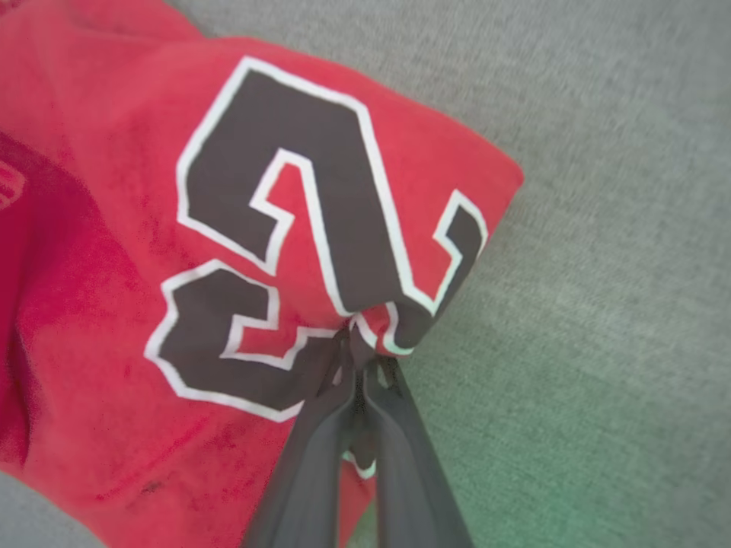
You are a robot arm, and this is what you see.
Report the depth value at point x=708, y=268. A rough figure will do. Tell me briefly. Close to 0.10 metres.
Not the pixel distance, the real one: how far is point x=424, y=57 from point x=468, y=91? A rough figure will do. Tell me briefly. Around 0.02 metres, point to point.
Report the point-to-point distance between point x=649, y=491 and point x=605, y=46. A rough figure will do. Tell me briefly. Looks like 0.13 metres.
Which one is less deep in the scene, point x=445, y=41 or point x=649, y=491? Tell me briefly. Closer: point x=649, y=491
depth of point x=424, y=57
A rough figure will do. Tell me briefly. Estimated at 0.12 metres.
How far back from the lens is point x=596, y=128? A rough figure will do. Tell me briefly. Point x=596, y=128 sits about 0.11 metres away.
Tell me how far it is between point x=708, y=268 and point x=445, y=41. A rough figure will do. Tell me briefly. Just about 0.10 metres.
How far does point x=605, y=46 lie from the point of view of this shot? A rough figure will do. Tell me briefly. I'd estimate 0.11 metres.
